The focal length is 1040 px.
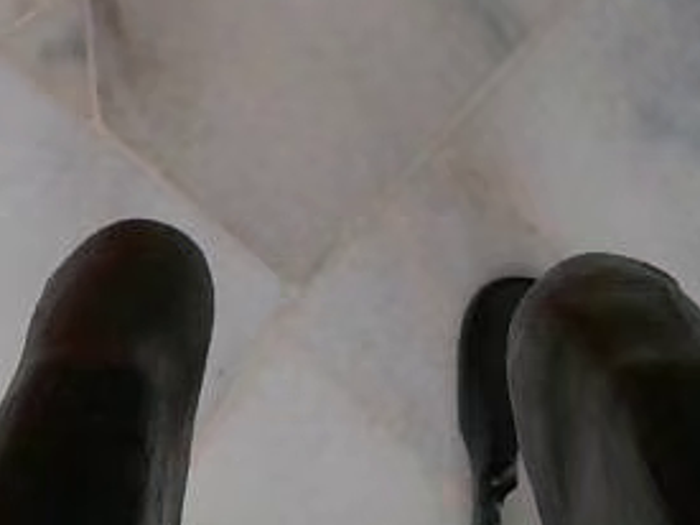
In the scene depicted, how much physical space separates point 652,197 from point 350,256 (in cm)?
18.7

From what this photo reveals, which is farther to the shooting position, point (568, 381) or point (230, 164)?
point (230, 164)

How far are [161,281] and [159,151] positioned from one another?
0.57 m

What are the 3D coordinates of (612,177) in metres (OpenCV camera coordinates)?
(0.158, -0.053, 0.637)

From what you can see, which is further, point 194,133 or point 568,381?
point 194,133

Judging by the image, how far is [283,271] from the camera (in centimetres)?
64.4

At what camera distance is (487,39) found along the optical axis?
64.3 cm

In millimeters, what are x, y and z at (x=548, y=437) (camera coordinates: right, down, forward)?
(18, 16, 98)

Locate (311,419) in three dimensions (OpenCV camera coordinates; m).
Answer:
(-0.025, 0.097, 0.641)

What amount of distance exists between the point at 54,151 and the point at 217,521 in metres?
0.26

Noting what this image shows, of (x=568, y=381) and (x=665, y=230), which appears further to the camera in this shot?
(x=665, y=230)

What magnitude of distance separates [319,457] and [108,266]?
0.56 metres

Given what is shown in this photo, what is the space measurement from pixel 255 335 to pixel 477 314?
0.14m

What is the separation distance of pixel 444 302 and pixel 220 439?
0.538ft

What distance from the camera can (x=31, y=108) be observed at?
0.65 metres

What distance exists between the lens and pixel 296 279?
25.35 inches

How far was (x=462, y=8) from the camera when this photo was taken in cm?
64.4

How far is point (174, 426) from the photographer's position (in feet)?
0.27

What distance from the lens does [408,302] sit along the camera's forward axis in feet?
2.10

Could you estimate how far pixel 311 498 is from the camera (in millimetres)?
640

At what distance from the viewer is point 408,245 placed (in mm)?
641
